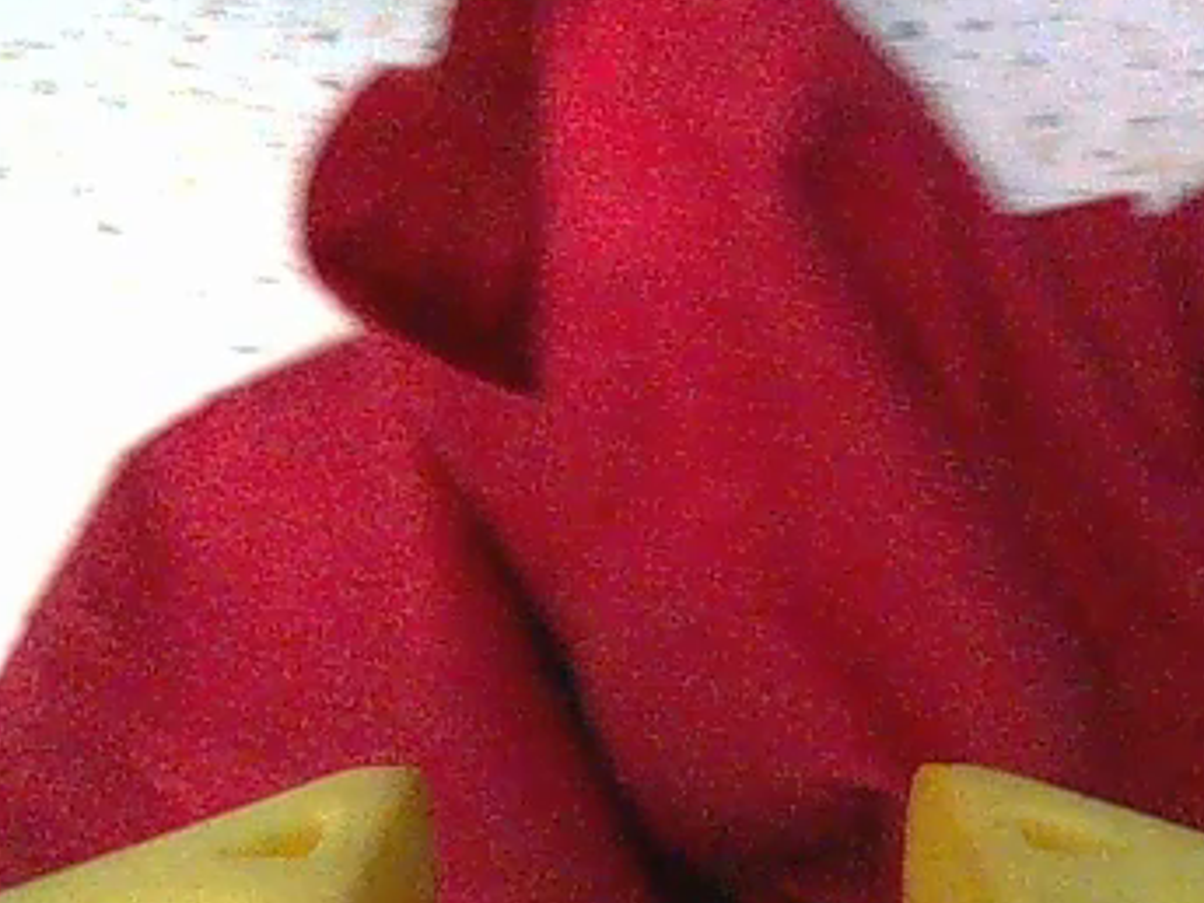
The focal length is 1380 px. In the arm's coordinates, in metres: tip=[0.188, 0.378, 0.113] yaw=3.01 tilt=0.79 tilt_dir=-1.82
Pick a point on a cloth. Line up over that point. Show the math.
Cloth: at (740, 474)
Spot straight below the gripper: (602, 819)
Offset right in the picture ≈ 0.011 m
Offset up in the picture ≈ 0.034 m
Picture right, in the arm's axes = (cos(yaw), sin(yaw)) = (cos(3.01), sin(3.01)) = (-0.991, 0.131)
Picture up, in the arm's axes = (-sin(yaw), cos(yaw)) = (-0.131, -0.991)
Move = offset right × picture right + offset up × picture up = 0.011 × (-0.991, 0.131) + 0.034 × (-0.131, -0.991) = (-0.015, -0.032) m
New position = tip + move = (0.188, 0.378) + (-0.015, -0.032) = (0.173, 0.346) m
Length of the move = √((-0.015)² + (-0.032)²) = 0.035 m
Lined up before moving (within 0.02 m)? 0.035 ≥ 0.02, so no
